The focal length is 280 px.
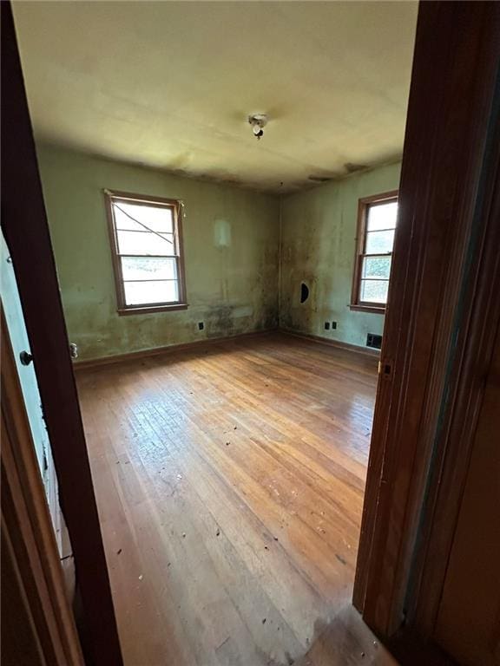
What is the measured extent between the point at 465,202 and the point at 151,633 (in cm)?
164

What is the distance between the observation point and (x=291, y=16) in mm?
1448

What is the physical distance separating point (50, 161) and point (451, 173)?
3.90 metres

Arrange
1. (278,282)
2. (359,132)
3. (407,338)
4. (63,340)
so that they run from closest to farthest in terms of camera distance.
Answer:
(63,340) → (407,338) → (359,132) → (278,282)

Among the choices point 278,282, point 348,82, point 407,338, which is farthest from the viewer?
point 278,282

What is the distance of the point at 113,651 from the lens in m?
0.77

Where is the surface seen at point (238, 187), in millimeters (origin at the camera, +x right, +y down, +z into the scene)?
(-187, -2323, 4520)

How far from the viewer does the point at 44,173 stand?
3068 millimetres

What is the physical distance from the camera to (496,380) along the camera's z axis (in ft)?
2.31

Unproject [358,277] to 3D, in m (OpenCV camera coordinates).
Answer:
(1.57, -0.81, 4.11)

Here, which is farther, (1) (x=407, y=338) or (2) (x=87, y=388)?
(2) (x=87, y=388)

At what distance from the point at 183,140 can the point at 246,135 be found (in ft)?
2.09

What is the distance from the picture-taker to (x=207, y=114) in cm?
236

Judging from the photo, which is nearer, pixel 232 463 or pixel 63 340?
pixel 63 340

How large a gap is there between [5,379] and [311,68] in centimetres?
238

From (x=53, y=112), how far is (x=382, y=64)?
2510 millimetres

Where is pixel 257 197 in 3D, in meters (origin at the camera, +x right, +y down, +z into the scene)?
(0.13, -2.31, 4.80)

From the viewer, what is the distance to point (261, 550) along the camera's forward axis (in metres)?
1.28

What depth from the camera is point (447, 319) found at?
72 cm

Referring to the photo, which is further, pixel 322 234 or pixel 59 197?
pixel 322 234

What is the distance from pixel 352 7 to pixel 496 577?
2.37m

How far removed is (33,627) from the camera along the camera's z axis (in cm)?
46

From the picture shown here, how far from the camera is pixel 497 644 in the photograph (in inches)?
31.0
